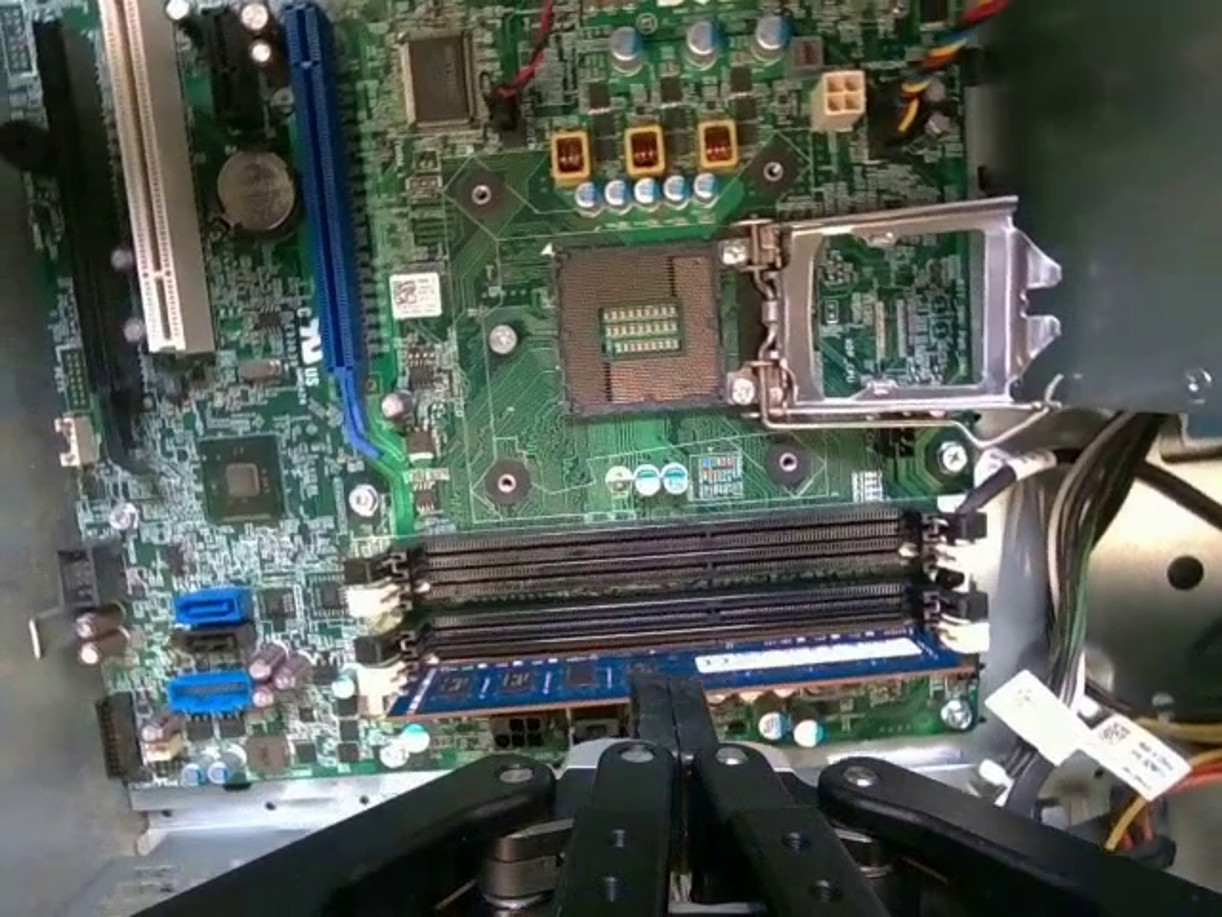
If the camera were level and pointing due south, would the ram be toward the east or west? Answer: west
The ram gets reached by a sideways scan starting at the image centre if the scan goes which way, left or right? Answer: right
